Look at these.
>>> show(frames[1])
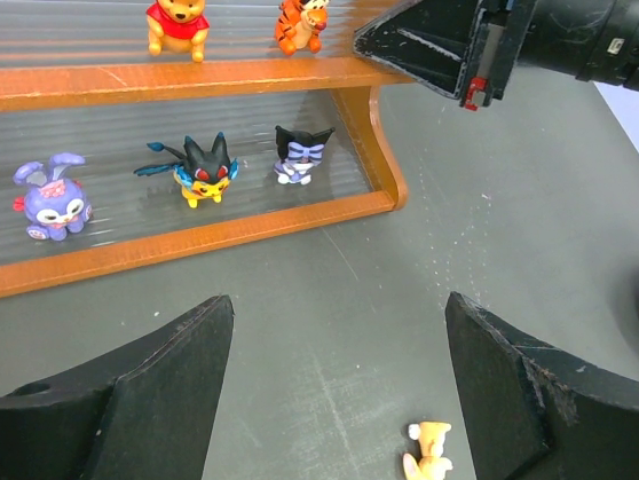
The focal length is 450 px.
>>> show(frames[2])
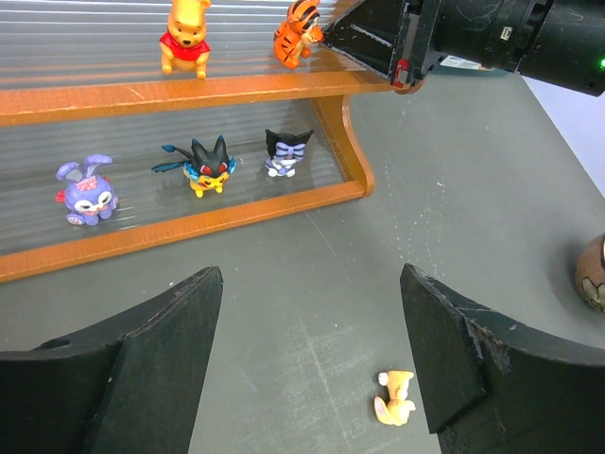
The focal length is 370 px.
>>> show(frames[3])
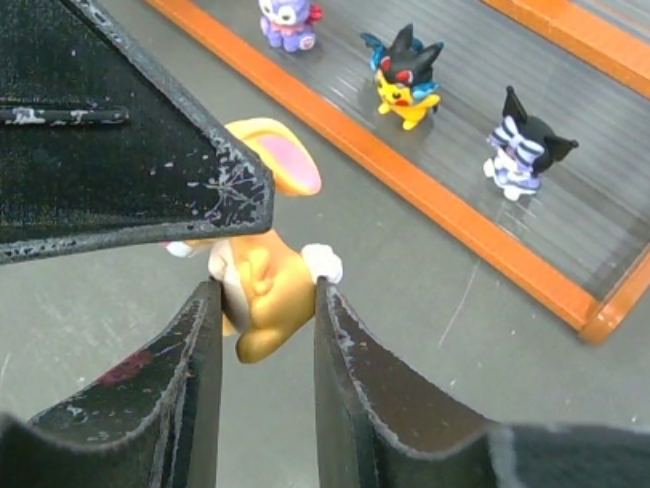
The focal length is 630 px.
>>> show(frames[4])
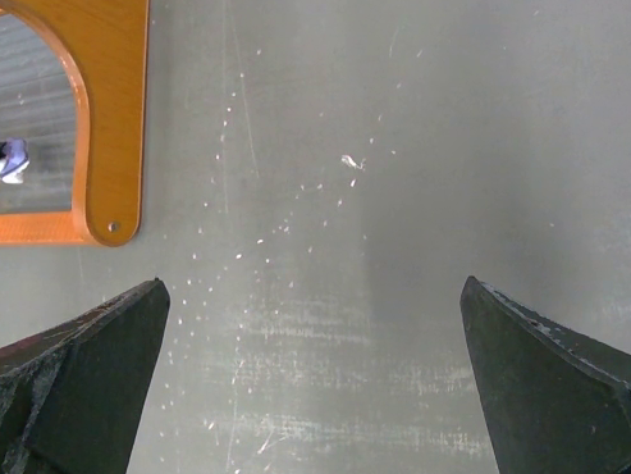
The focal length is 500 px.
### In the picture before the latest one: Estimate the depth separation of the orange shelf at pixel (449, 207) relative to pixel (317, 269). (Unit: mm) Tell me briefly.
246 millimetres farther.

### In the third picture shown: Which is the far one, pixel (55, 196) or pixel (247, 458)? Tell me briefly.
The farther one is pixel (247, 458).

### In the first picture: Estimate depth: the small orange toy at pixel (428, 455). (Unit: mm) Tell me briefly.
Roughly 349 millimetres.

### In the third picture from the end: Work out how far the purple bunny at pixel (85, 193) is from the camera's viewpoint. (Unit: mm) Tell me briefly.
Looks like 285 millimetres.

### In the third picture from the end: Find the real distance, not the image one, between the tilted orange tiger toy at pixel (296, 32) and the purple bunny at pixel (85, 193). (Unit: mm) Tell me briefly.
~201 millimetres

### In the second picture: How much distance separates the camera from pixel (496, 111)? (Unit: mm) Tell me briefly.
About 621 millimetres from the camera.

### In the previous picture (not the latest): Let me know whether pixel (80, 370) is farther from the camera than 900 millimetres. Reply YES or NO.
NO

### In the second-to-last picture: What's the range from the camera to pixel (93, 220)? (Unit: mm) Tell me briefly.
110 millimetres.

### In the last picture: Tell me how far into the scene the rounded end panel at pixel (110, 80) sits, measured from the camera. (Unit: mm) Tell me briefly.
It's 287 millimetres away.

